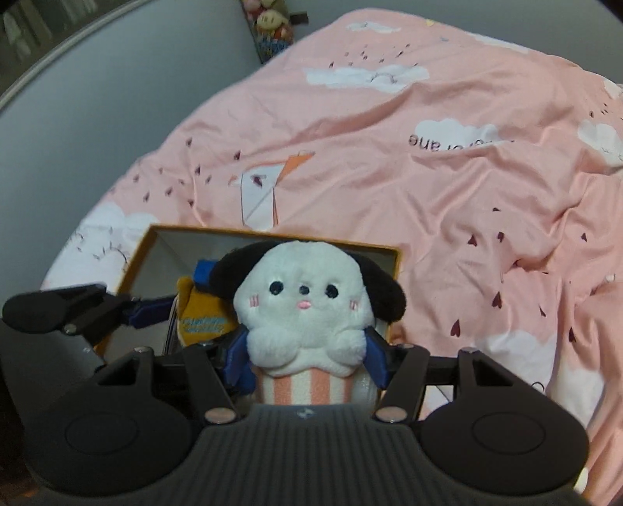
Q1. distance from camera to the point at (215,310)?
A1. Approx. 181 millimetres.

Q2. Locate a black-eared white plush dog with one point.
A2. (306,308)

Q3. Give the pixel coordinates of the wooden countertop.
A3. Not visible.

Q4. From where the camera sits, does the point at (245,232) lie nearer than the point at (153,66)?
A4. Yes.

